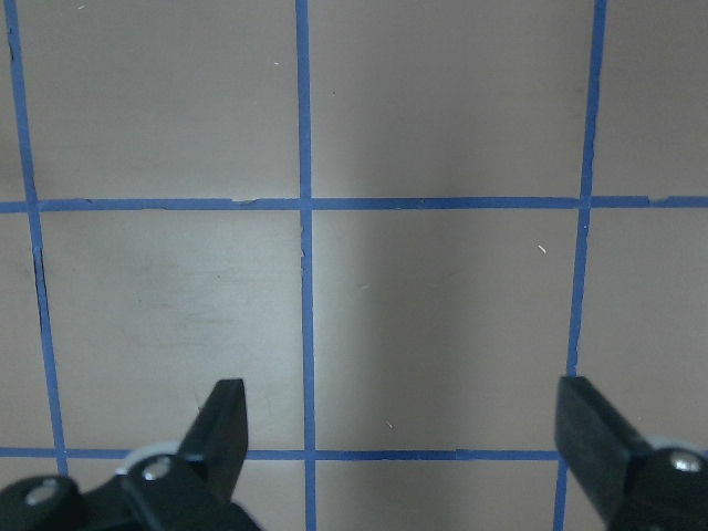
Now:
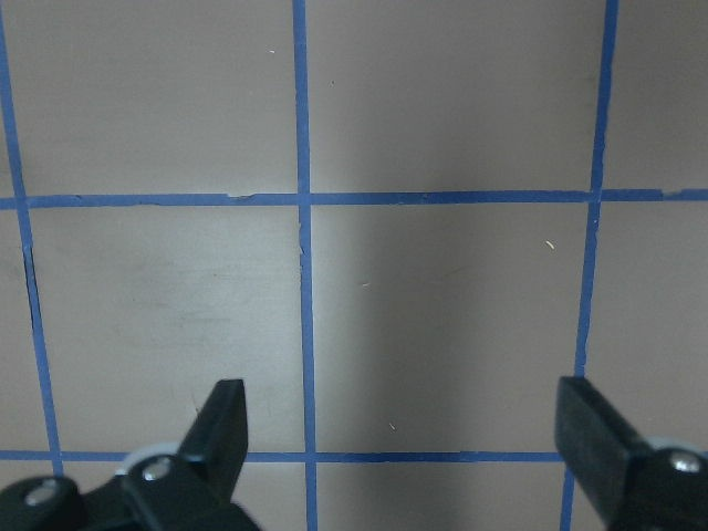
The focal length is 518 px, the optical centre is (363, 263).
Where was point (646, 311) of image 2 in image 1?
[635, 313]
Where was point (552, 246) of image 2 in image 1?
[544, 250]
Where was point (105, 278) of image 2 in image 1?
[112, 279]
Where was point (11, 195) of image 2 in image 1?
[23, 198]
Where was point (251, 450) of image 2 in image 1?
[252, 448]
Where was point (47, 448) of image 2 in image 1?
[52, 445]
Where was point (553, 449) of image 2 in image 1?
[551, 448]
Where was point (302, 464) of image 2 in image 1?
[302, 461]
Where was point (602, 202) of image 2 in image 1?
[591, 209]
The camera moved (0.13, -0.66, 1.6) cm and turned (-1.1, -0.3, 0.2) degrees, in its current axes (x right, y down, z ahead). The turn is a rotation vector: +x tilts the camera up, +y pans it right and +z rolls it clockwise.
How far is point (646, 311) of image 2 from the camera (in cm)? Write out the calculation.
Match in image 1: (635, 313)
Lens distortion: small
Without the rotation = (635, 313) rotated by (1.1, 0.3, -0.2) degrees = (638, 302)
Parallax in y = 302 - 311 = -9 px, too small to triangulate
Depth ≈ 44.3 cm
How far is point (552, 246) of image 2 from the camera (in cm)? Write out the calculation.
Match in image 1: (544, 250)
Lens distortion: small
Without the rotation = (544, 250) rotated by (1.1, 0.3, -0.2) degrees = (547, 239)
Parallax in y = 239 - 246 = -7 px, too small to triangulate
Depth ≈ 43.2 cm
